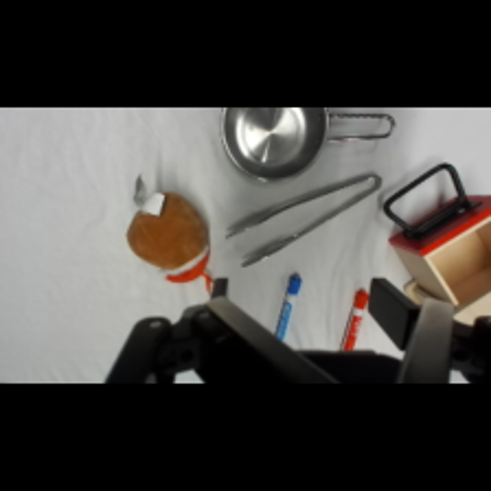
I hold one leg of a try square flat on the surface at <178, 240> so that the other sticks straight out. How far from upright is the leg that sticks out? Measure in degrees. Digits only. 26
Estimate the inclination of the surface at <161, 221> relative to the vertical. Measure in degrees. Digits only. 71
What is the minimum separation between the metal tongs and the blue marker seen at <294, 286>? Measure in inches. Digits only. 1.9
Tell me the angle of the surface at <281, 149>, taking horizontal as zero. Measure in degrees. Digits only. 2
